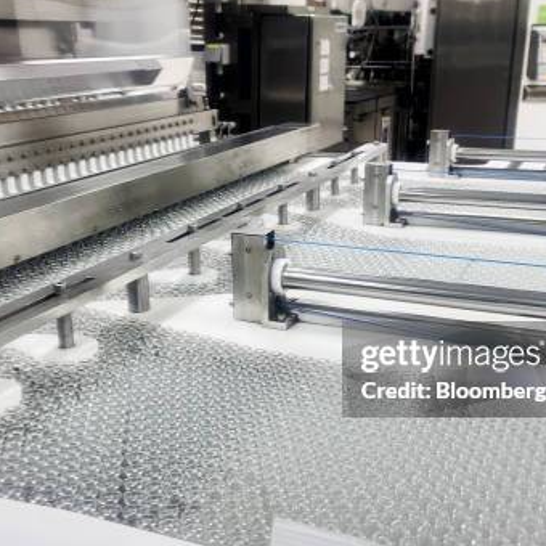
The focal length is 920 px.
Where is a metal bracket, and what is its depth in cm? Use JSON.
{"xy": [256, 278], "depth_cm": 117.1}
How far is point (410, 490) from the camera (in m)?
0.856
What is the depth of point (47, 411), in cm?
99.0
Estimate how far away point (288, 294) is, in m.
1.192
